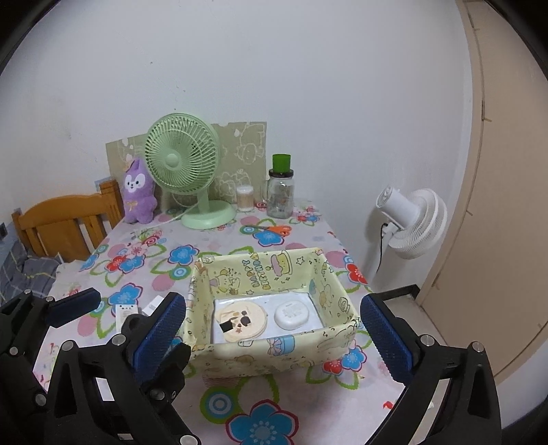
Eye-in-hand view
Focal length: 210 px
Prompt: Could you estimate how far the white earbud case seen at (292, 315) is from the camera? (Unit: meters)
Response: ~0.297m

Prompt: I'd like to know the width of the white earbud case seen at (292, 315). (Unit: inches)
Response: ~2.1in

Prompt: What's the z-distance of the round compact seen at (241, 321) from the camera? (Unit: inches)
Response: ~11.8in

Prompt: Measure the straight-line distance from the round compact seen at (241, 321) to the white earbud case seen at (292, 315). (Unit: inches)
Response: ~3.0in

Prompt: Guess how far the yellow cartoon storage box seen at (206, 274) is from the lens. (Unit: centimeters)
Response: ~30.7cm

